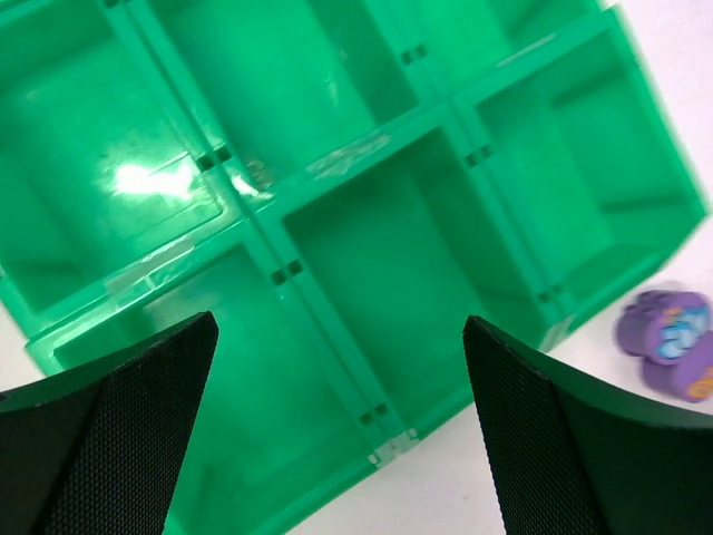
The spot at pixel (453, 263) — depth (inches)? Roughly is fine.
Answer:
13 inches
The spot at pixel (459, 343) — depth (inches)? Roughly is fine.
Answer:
13 inches
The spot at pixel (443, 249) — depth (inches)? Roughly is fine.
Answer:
12 inches
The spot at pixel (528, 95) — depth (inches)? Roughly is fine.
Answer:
13 inches
